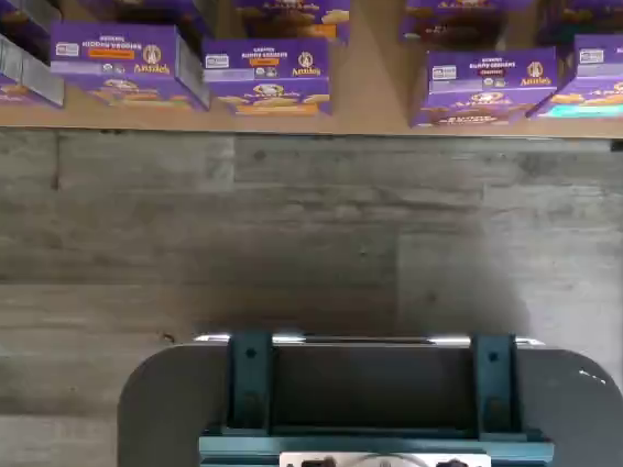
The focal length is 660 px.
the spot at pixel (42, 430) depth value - 40 inches.
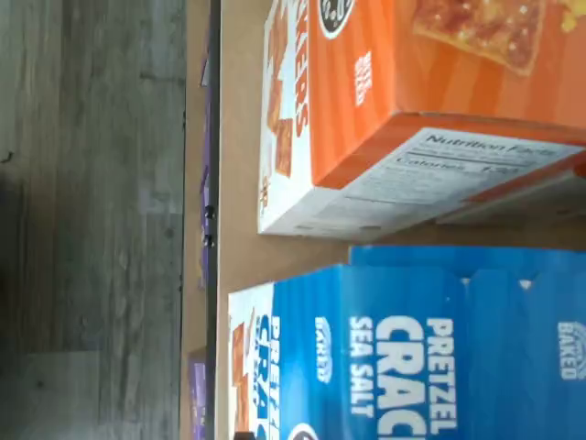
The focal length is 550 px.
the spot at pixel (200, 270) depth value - 34 inches.
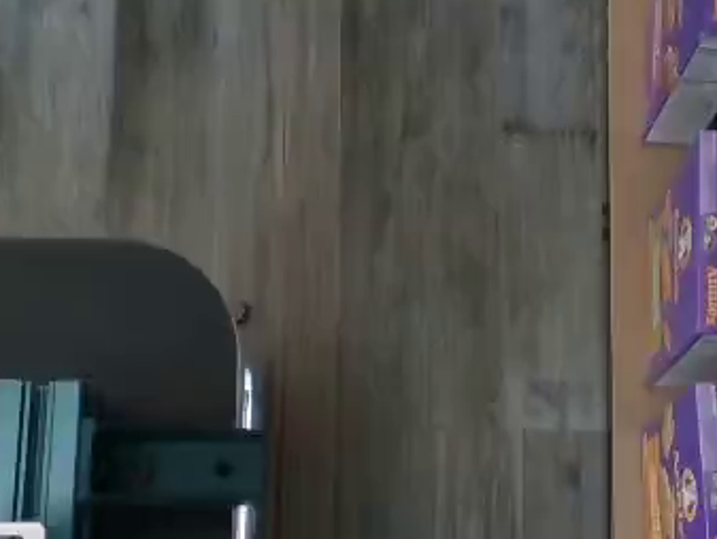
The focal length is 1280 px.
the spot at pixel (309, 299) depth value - 43 inches.
